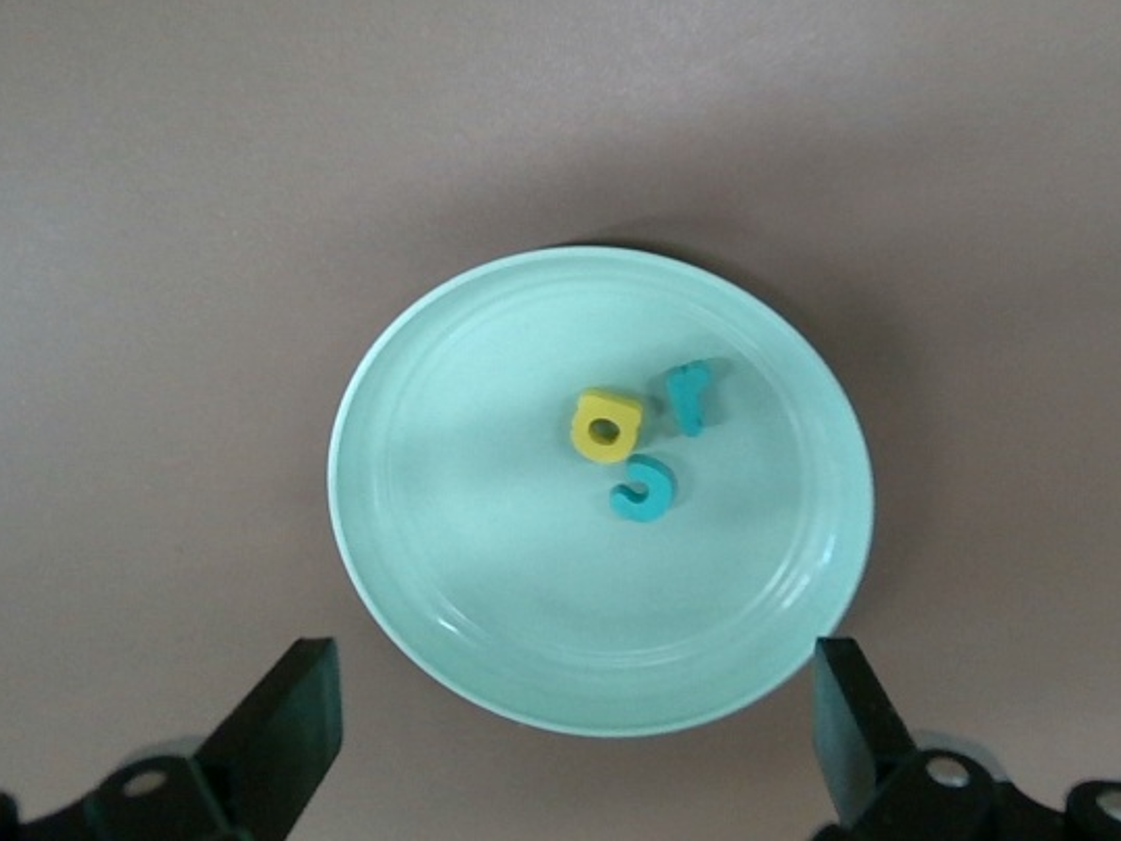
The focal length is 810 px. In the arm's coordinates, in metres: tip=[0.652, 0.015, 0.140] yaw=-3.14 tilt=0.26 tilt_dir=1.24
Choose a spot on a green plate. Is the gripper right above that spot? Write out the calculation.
Green plate: pixel (575, 617)
Where the gripper would land: (632, 404)
Error right in the picture ≈ -0.025 m
Error up in the picture ≈ -0.093 m
Picture right, in the arm's axes = (cos(yaw), sin(yaw)) = (cos(-3.14), sin(-3.14)) = (-1.000, -0.002)
Picture up, in the arm's axes = (-sin(yaw), cos(yaw)) = (0.002, -1.000)
Move = error right × picture right + error up × picture up = -0.025 × (-1.000, -0.002) + (-0.093) × (0.002, -1.000) = (0.025, 0.093) m
Target = tip + move = (0.652, 0.015) + (0.025, 0.093) = (0.677, 0.108) m
Distance to move = √(0.025² + 0.093²) = 0.096 m
Lined up (within 0.02 m)? 0.096 ≥ 0.02, so no
